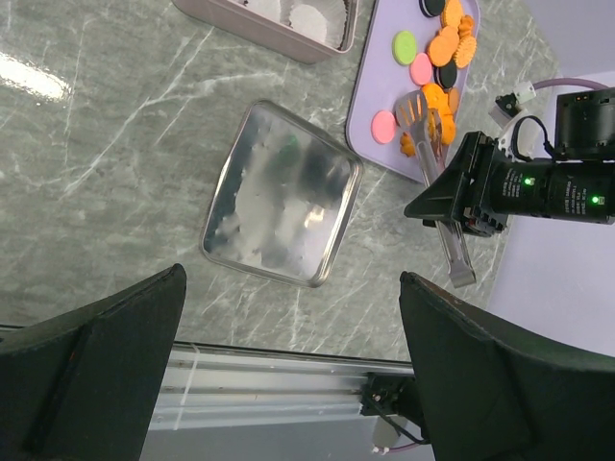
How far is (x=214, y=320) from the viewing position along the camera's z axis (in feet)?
1.39

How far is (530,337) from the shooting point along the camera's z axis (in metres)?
0.08

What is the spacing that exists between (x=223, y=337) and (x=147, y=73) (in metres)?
0.29

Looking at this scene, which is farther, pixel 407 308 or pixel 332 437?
pixel 332 437

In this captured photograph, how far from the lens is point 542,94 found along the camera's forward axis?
80.8 centimetres

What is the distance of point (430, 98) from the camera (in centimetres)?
55.7

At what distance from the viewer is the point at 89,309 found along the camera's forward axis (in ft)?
0.32

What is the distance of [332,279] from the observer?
1.713ft

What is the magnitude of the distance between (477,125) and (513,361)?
27.43 inches

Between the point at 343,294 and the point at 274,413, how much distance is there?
0.605 feet

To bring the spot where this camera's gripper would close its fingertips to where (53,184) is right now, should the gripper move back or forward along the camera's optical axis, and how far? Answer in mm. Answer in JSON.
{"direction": "forward", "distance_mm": 165}

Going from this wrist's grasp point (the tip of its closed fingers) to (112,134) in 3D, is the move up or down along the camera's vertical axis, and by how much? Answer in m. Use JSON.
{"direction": "up", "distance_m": 0.105}

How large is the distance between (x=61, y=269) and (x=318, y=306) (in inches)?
12.08

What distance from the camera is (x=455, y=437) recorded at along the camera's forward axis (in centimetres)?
9.5

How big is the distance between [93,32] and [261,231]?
0.809ft

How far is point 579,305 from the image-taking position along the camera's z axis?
2.421 ft

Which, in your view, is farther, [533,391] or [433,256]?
[433,256]

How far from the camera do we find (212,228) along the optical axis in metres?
0.40

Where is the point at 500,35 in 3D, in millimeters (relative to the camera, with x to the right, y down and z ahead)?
(351, -358, 672)

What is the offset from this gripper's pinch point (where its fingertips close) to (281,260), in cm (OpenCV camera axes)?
(-2.5, 1.7, 31.4)

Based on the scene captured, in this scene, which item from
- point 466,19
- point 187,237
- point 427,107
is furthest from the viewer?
point 466,19

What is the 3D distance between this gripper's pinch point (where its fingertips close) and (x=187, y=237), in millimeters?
268

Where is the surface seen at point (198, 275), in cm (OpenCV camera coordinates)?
(-11.6, 4.5, 40.4)

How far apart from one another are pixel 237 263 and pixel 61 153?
20.0cm

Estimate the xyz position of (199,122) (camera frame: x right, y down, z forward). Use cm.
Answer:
(-10.8, -11.1, 37.8)

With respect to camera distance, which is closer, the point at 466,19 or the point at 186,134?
the point at 186,134

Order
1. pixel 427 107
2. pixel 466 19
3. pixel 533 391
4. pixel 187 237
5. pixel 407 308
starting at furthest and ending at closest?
pixel 466 19 → pixel 427 107 → pixel 187 237 → pixel 407 308 → pixel 533 391
